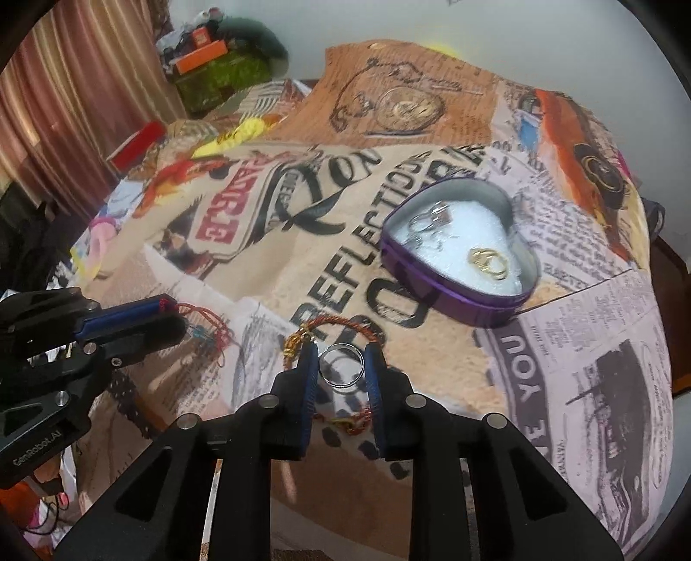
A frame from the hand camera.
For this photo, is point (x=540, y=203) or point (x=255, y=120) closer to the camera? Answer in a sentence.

Point (x=540, y=203) is closest.

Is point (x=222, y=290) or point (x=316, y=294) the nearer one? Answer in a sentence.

Pretty sure it's point (x=316, y=294).

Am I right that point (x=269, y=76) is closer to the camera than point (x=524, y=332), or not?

No.

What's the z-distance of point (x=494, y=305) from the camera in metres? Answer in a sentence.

Its depth is about 0.124 meters.

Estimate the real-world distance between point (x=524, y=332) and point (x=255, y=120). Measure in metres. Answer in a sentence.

It's about 0.635 meters.

